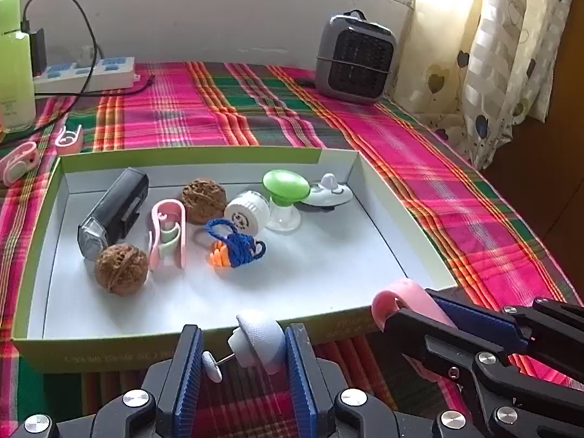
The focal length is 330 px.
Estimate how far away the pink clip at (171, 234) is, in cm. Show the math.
Physical size ~ 2.2 cm
Edges: (150, 234), (185, 235)
Size in the image = sqrt((185 - 150)**2 + (235 - 234)**2) = 35 px
Distance from the camera = focal length * physical size / size in the image = 330 * 2.2 / 35 = 20.7 cm
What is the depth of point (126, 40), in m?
0.494
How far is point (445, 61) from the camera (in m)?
0.570
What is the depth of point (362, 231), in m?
0.248
